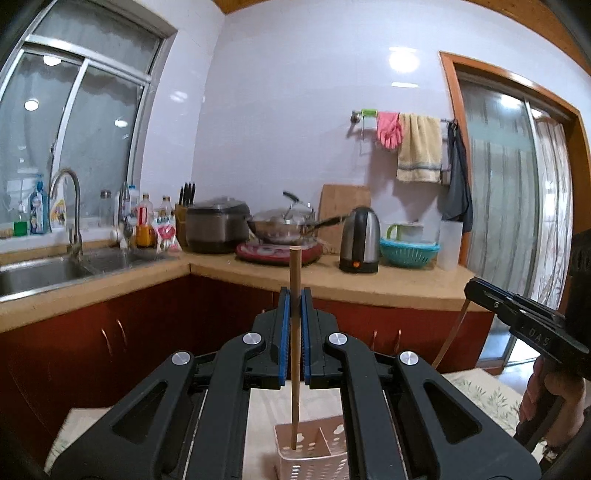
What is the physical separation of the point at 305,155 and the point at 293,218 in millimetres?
511

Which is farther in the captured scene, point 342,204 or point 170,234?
point 342,204

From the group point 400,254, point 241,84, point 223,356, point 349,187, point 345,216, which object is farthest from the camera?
point 241,84

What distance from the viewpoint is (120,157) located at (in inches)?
40.11

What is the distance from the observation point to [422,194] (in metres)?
1.020

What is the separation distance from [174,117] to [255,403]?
1.596m

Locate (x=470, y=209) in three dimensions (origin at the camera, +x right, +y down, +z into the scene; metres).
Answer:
(0.824, -0.136, 0.843)

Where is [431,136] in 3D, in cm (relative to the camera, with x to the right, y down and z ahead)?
(66.4, -50.4, 89.4)

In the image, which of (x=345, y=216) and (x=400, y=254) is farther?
(x=400, y=254)

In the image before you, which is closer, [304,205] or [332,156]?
[304,205]

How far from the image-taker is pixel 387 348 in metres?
0.593

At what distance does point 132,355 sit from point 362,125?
1.404 meters

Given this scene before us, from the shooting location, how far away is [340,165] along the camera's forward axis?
1145 millimetres

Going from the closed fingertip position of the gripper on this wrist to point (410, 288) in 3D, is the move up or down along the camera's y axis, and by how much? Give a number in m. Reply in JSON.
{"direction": "down", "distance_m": 0.115}

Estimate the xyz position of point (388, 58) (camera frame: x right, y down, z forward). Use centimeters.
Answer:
(56.1, -109.6, 97.3)

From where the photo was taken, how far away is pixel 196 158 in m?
1.450

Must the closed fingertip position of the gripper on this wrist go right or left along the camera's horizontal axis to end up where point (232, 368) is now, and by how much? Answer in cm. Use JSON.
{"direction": "left", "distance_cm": 1.9}

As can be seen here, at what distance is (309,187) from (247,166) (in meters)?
0.416

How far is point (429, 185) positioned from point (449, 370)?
2.851 ft

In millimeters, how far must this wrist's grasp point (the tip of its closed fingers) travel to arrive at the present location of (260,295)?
609

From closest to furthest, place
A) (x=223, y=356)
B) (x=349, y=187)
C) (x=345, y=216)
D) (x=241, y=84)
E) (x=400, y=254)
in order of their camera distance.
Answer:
(x=223, y=356) < (x=345, y=216) < (x=400, y=254) < (x=349, y=187) < (x=241, y=84)

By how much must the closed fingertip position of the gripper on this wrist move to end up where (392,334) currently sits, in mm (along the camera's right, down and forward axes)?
(283, 247, 455)

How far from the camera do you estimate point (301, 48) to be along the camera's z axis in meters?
1.134

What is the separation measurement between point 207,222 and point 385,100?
3.673 ft

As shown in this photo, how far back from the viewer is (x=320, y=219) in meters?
1.164

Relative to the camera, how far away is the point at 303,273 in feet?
2.449

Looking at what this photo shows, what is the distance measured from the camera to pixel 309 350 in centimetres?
7.5
